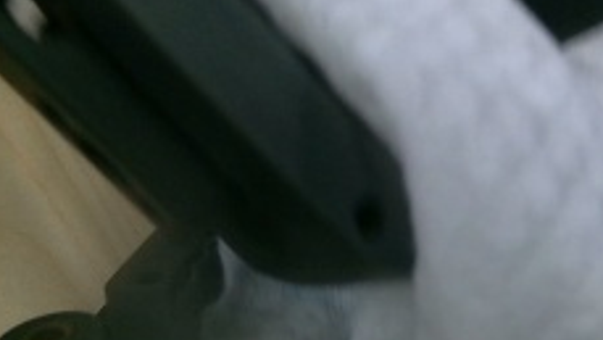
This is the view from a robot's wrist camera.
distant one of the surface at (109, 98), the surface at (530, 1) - The surface at (530, 1).
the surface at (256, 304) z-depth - 0.08 metres.
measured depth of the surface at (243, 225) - 0.06 metres.
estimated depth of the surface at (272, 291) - 0.08 metres.
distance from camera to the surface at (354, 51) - 0.05 metres.
